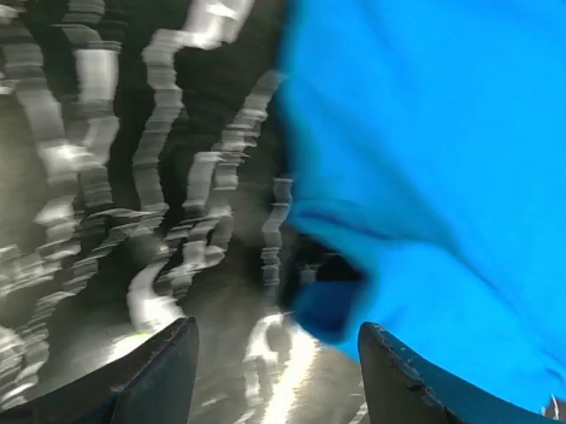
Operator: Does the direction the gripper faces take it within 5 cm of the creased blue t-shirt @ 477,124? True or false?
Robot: False.
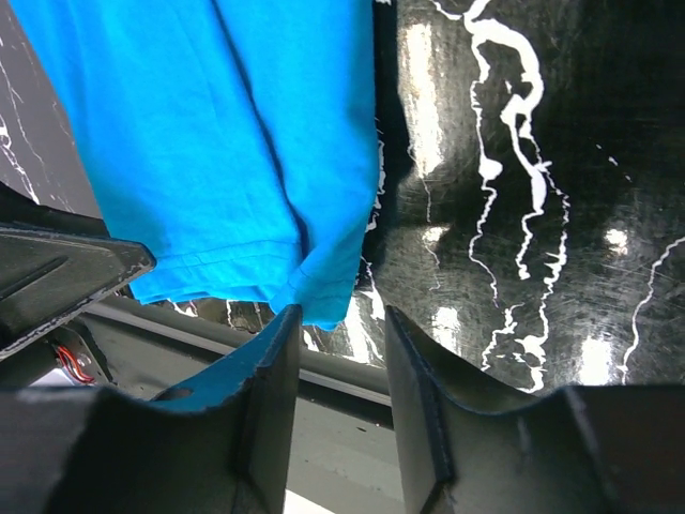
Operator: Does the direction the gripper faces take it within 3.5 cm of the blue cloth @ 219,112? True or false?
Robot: False.
